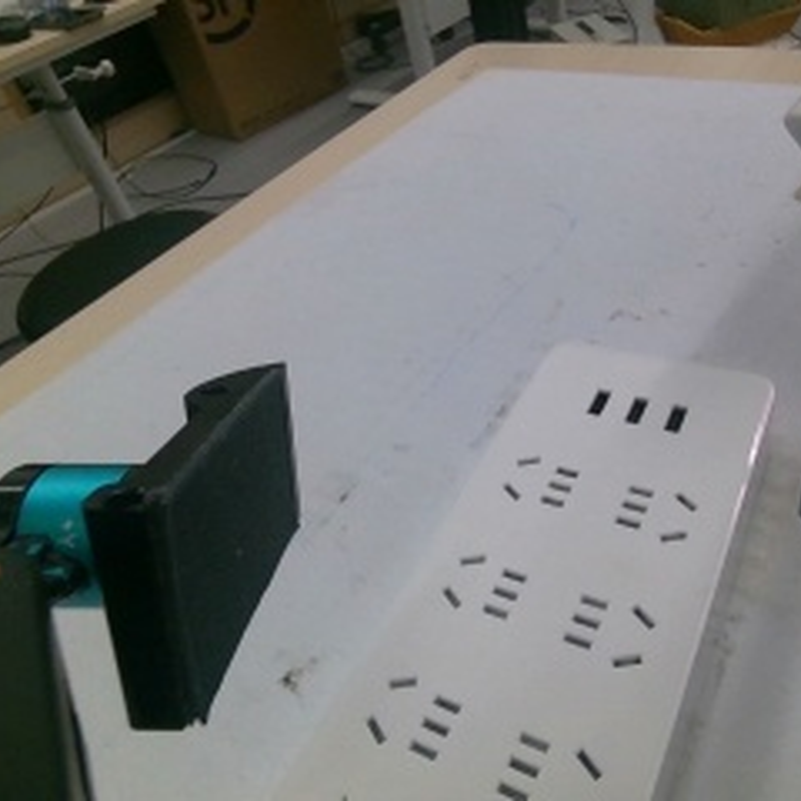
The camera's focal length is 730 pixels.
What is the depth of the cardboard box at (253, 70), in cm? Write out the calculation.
Real size ≈ 56.8 cm
Edges: (171, 70), (342, 70)
Size in pixels = 342 - 171 = 171 px
Distance from the camera = focal length · real size / size in pixels = 730 · 56.8 / 171 = 242.5 cm
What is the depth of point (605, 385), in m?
0.268
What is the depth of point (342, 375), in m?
0.347
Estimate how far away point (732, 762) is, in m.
0.196
